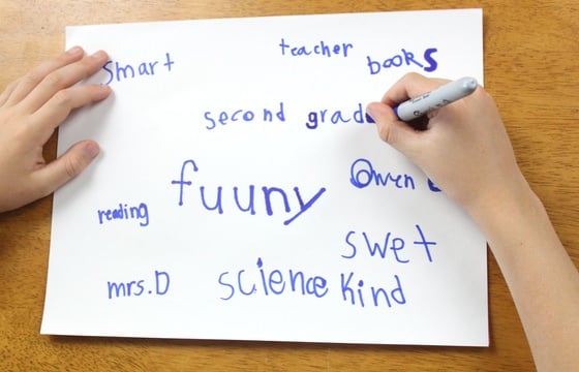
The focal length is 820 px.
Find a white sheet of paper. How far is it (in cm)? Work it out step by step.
Location: (265, 186)
Endpoints: (57, 192), (445, 195)
Size in the image = sqrt((445 - 57)^2 + (195 - 192)^2) = 388 px
Actual size: about 26.5 cm
Depth = focal length * actual size / size in the image = 820 * 26.5 / 388 = 56.0 cm
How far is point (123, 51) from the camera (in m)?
0.585
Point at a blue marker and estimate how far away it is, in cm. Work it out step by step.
Location: (435, 98)
Endpoints: (397, 115), (476, 82)
Size in the image = sqrt((476 - 397)^2 + (115 - 82)^2) = 86 px
Actual size: about 5.0 cm
Depth = focal length * actual size / size in the image = 820 * 5.0 / 86 = 47.7 cm
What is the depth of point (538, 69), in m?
0.551
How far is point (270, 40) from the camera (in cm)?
57.0
